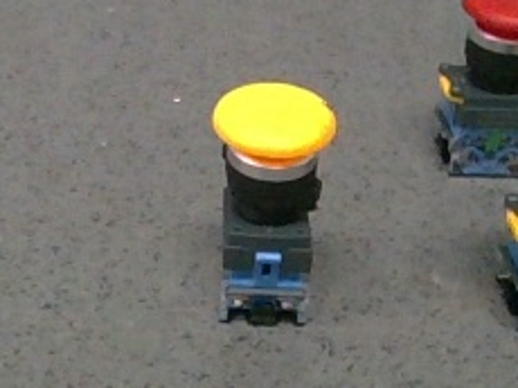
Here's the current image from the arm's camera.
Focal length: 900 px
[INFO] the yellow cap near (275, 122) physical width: 38 millimetres
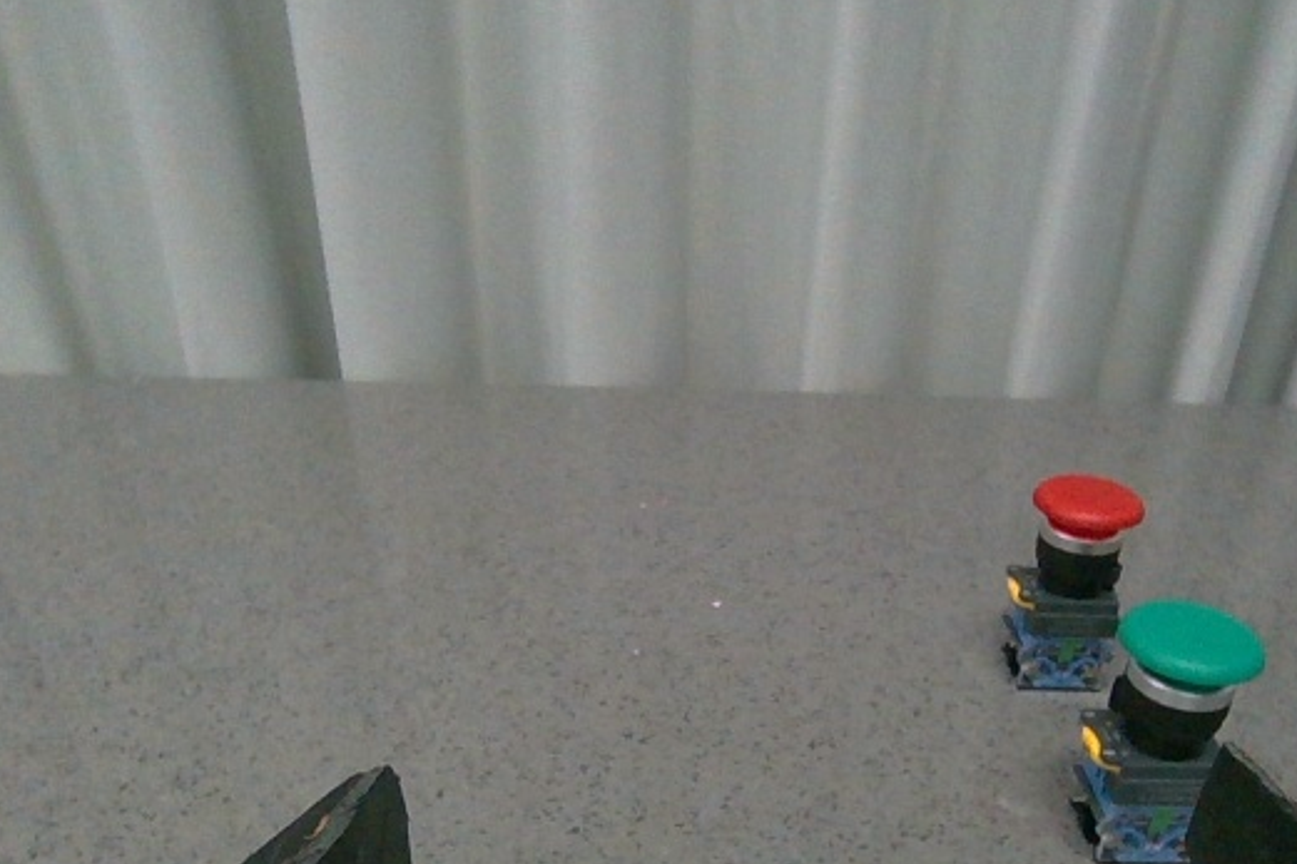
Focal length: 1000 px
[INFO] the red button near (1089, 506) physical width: 35 millimetres
